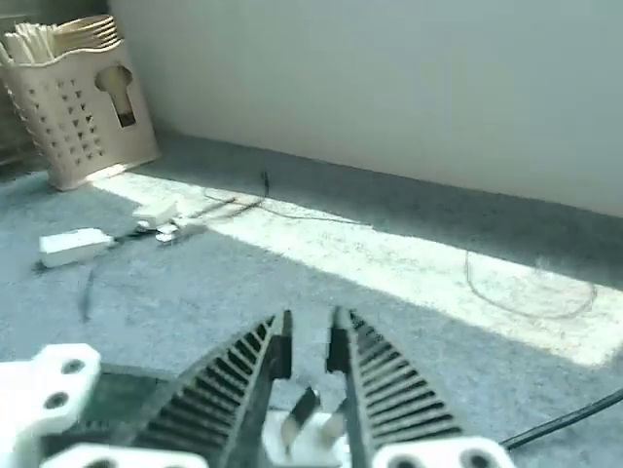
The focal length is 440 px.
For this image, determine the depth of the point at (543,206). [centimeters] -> About 35.4 centimeters.
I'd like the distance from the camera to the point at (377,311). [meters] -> It's roughly 0.270 meters from the lens.
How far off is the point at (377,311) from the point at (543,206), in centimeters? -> Just about 18.1 centimeters.
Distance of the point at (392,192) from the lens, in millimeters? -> Estimated at 375 millimeters.
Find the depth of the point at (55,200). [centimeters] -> Roughly 36.7 centimeters from the viewpoint.
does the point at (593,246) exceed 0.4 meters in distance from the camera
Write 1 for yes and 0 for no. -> 0
